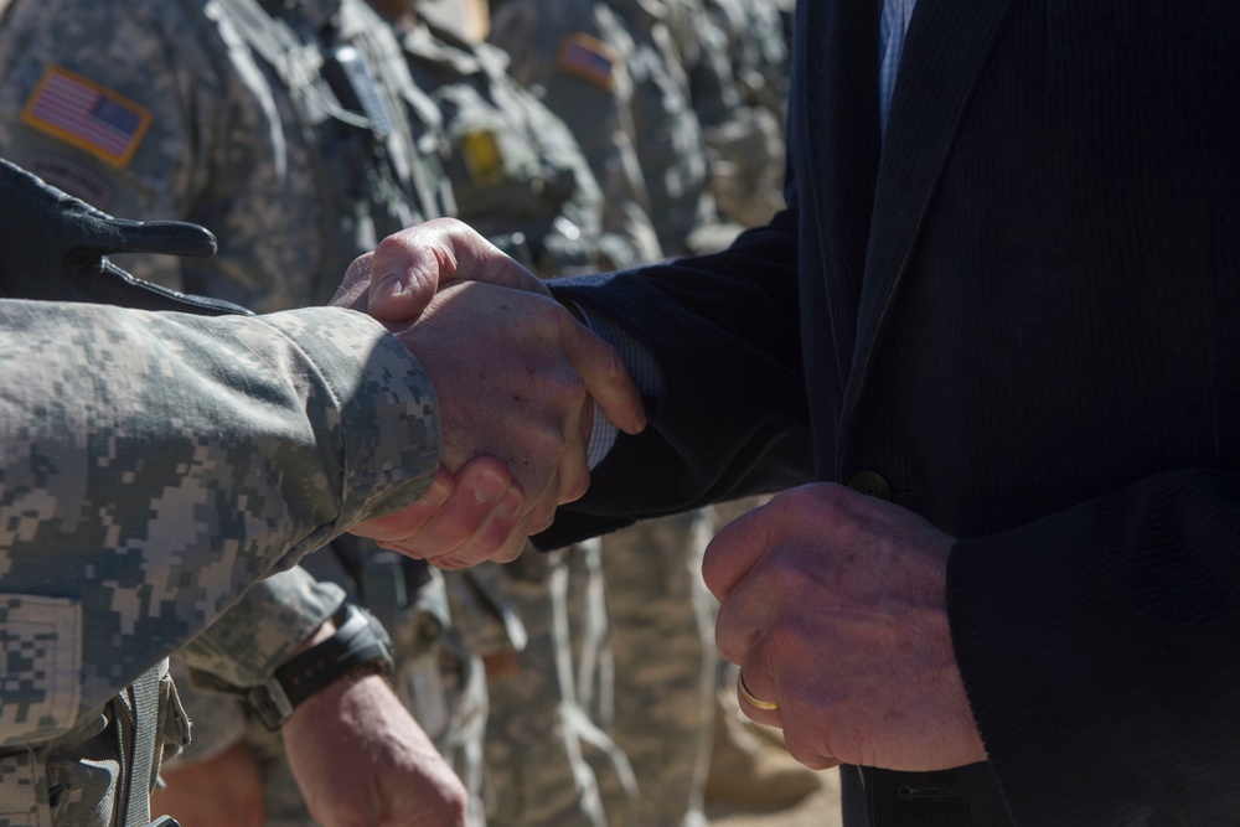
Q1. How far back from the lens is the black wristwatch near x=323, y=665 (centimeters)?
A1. About 116.0 cm.

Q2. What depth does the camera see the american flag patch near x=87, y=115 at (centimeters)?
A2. About 132.3 cm.

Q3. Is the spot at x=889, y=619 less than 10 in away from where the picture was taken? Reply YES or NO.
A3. NO.

